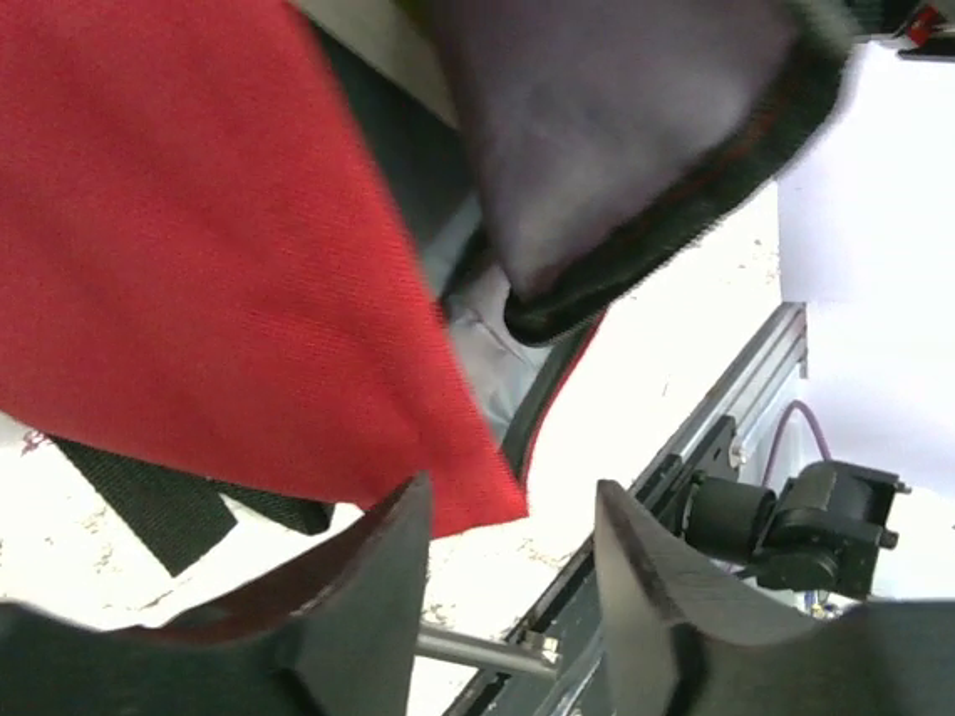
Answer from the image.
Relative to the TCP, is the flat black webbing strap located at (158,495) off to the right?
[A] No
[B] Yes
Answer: A
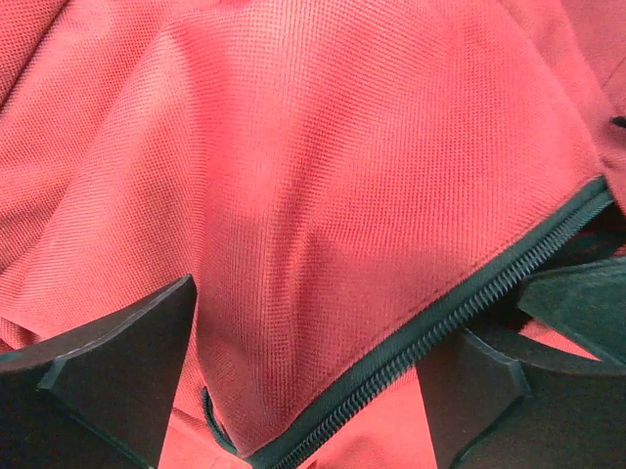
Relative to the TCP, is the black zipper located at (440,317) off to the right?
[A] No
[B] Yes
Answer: B
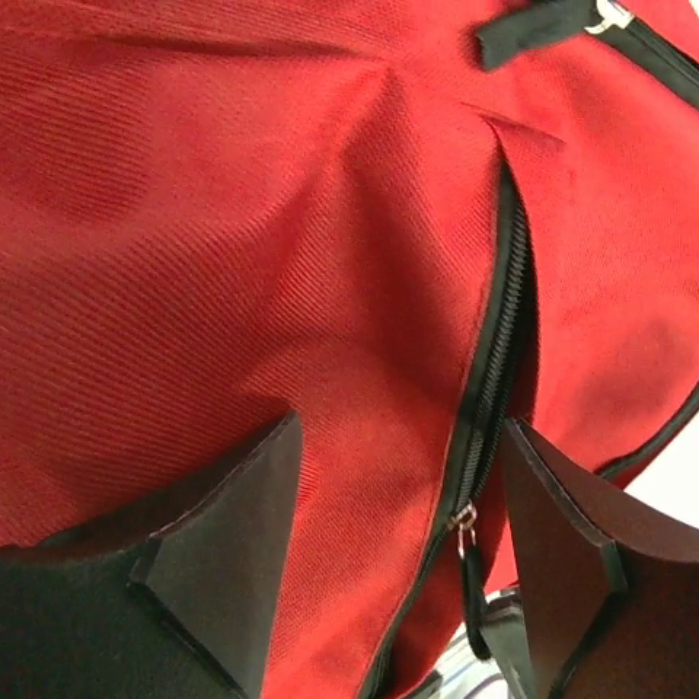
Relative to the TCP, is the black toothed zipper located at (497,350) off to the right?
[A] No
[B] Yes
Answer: B
